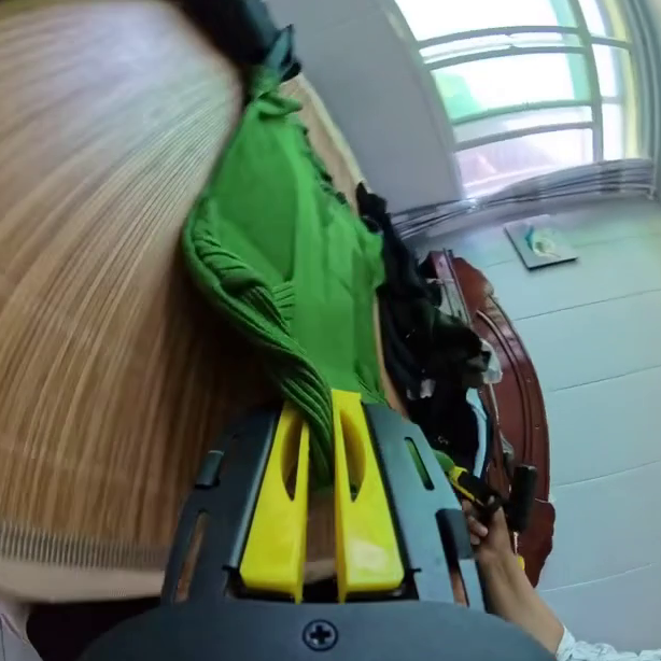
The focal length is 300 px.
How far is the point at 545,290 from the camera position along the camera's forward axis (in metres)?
2.315

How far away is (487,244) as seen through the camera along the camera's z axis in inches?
113.79

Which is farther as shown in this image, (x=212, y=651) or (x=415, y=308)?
(x=415, y=308)

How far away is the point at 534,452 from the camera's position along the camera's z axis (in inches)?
62.88

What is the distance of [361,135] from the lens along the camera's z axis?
8.035 ft

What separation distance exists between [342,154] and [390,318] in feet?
2.780

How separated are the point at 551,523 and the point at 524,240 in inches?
100.40

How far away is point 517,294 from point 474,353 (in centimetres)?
196.1

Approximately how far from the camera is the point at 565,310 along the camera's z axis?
212.4 cm

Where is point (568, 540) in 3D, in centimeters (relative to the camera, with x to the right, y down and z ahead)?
(154.9, 120.4, 122.6)

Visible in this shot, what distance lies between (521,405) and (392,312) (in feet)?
4.960

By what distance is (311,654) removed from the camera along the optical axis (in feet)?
0.103

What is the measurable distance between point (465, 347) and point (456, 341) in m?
0.035

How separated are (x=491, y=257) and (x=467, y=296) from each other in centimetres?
66.0

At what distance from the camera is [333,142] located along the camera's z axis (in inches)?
45.62

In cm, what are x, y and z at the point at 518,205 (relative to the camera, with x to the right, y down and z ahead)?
(192.1, -139.8, 275.1)

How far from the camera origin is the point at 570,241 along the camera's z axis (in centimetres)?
242.5

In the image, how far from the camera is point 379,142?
8.199 ft

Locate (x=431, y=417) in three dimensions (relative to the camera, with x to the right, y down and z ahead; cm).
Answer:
(36.7, 30.0, 102.8)
